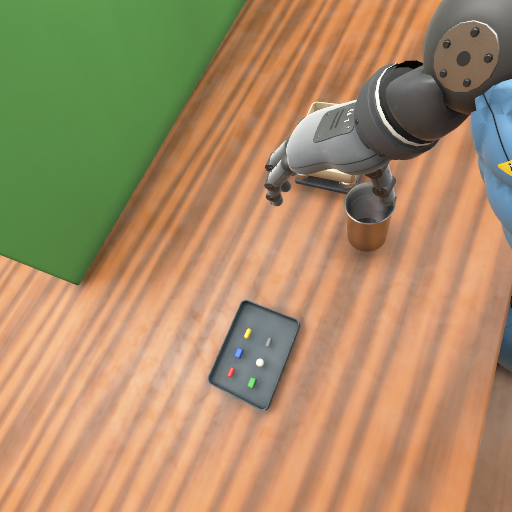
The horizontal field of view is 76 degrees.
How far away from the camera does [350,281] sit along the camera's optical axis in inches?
21.89

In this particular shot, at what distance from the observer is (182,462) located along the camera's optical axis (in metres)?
0.518

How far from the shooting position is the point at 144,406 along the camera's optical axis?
1.863 ft

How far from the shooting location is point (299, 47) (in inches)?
31.65

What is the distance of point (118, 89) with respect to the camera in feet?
2.147

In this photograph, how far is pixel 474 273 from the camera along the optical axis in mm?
510

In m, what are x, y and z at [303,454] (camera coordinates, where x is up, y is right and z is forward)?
(-0.289, 0.069, 0.479)

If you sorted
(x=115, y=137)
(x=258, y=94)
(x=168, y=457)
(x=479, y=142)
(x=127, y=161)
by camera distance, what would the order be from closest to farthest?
(x=479, y=142)
(x=168, y=457)
(x=115, y=137)
(x=127, y=161)
(x=258, y=94)

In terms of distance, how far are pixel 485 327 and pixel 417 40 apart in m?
0.620

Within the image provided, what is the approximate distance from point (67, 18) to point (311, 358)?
2.224 feet

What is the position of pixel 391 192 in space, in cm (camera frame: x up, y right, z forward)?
(6.7, 14.4, 34.9)

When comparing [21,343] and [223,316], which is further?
[21,343]

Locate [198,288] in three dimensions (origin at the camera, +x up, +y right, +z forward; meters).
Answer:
(-0.062, -0.110, 0.627)

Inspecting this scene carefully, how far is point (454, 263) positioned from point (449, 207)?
102 millimetres

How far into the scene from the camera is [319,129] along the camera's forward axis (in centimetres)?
28.0

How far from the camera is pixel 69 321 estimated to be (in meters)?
0.676

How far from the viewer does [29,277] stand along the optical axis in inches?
29.59

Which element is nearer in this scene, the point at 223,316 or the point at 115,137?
the point at 223,316

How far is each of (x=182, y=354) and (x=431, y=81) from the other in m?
0.540

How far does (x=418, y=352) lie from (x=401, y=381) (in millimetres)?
50

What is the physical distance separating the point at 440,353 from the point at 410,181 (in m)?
0.300

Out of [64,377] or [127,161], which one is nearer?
[64,377]

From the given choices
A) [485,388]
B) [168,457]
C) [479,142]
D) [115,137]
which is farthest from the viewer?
[115,137]
